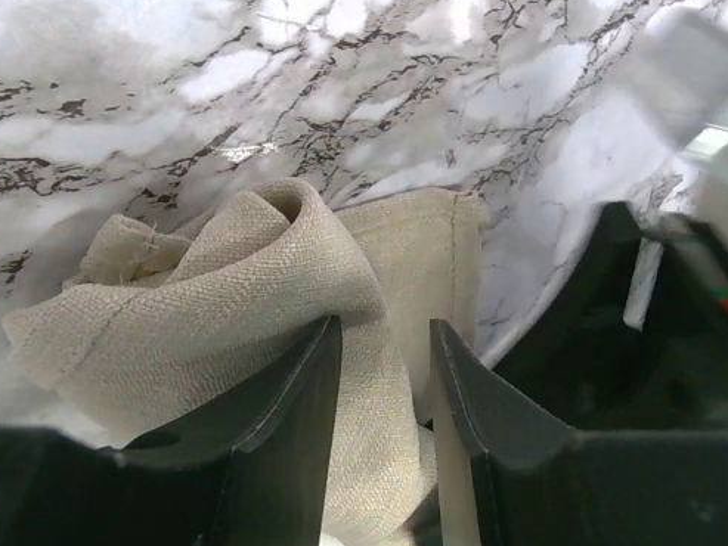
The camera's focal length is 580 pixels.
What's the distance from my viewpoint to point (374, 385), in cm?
roughly 16.4 centimeters
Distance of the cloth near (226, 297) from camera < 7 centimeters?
nope
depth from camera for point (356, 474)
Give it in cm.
roughly 17.0 centimeters
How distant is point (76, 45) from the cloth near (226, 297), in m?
roughly 0.060 meters
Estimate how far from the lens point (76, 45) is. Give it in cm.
roughly 12.0 centimeters
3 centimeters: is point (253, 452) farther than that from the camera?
yep
